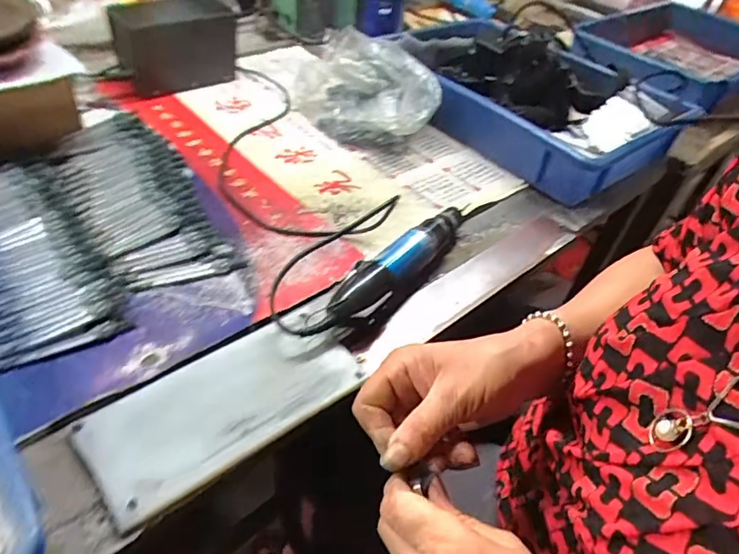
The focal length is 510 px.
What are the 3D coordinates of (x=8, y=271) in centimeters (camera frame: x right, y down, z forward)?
(-32.1, -0.5, 45.1)

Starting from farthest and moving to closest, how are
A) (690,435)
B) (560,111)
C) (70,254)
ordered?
(560,111) → (70,254) → (690,435)

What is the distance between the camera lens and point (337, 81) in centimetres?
77.0

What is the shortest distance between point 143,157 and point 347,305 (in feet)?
1.03

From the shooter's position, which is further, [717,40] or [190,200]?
[717,40]

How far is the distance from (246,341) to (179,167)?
11.00 inches

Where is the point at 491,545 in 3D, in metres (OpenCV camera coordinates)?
(0.062, 0.136, 0.257)

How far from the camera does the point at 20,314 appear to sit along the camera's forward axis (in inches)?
16.48

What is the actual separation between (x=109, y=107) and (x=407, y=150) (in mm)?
401

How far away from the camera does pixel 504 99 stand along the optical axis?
739mm

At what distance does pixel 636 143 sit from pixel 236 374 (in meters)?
0.53

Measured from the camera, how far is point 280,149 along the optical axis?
2.194 ft

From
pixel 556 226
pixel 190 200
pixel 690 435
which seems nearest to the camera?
pixel 690 435

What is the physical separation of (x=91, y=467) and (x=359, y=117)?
0.51 meters

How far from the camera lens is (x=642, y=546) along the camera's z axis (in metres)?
0.22

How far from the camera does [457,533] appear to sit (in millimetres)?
258

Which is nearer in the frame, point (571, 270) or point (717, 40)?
point (571, 270)

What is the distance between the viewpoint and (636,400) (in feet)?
0.88

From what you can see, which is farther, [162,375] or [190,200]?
[190,200]

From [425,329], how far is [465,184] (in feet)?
0.85

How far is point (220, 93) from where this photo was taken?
29.54 inches

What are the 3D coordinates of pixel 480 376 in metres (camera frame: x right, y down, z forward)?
(0.068, 0.061, 0.308)

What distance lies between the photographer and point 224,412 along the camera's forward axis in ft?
1.24
